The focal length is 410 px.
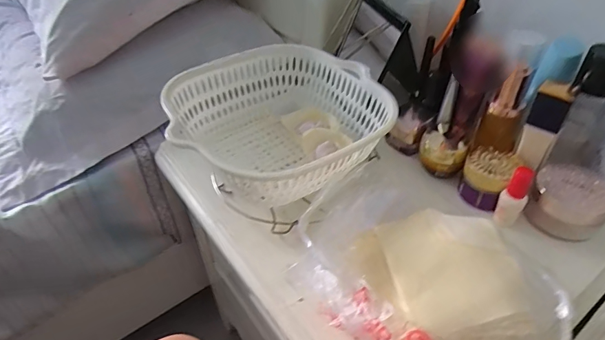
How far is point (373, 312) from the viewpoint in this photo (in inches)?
11.83

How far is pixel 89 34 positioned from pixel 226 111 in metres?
0.23

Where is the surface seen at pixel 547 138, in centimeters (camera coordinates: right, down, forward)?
(24.4, -3.1, 40.8)

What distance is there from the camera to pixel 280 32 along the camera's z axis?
2.593 ft

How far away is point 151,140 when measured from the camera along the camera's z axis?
0.60 metres

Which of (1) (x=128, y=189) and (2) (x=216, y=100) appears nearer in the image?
(2) (x=216, y=100)

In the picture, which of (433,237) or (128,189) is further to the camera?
(128,189)

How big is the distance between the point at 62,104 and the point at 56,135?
0.143 ft

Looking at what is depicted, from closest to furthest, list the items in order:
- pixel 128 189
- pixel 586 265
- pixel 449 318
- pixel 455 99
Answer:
pixel 449 318, pixel 586 265, pixel 455 99, pixel 128 189

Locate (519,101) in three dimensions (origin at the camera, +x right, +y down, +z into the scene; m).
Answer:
(0.224, -0.071, 0.421)

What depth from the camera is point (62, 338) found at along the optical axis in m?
0.64

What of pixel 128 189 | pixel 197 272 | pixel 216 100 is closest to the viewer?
pixel 216 100

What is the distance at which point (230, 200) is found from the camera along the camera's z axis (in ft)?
1.47

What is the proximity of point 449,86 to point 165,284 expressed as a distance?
23.36 inches

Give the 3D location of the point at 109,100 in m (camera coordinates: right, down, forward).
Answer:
(-0.273, -0.099, 0.573)

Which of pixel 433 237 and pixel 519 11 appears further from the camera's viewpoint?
pixel 519 11

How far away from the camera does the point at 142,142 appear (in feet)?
1.94

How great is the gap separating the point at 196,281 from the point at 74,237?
0.950ft

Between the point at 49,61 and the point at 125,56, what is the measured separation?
0.10 metres

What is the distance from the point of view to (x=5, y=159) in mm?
558

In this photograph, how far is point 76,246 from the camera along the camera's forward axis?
55.7 centimetres

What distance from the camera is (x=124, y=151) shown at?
0.57m

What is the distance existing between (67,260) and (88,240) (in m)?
0.04
